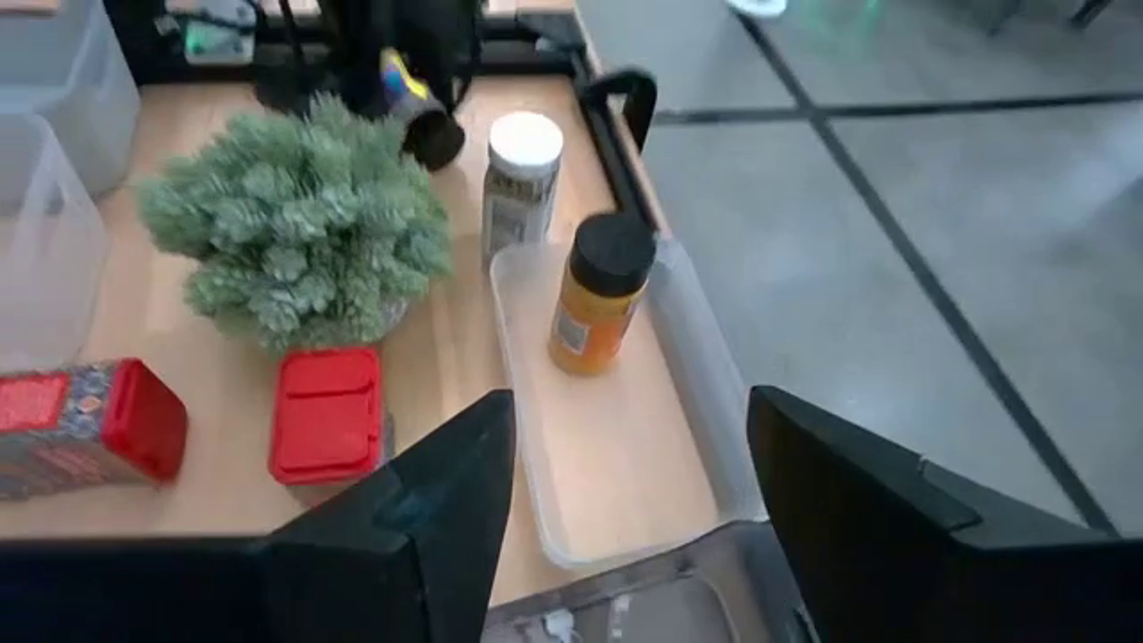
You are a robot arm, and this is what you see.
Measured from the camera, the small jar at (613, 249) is 0.31 metres away.
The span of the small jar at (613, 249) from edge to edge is 0.04 metres.
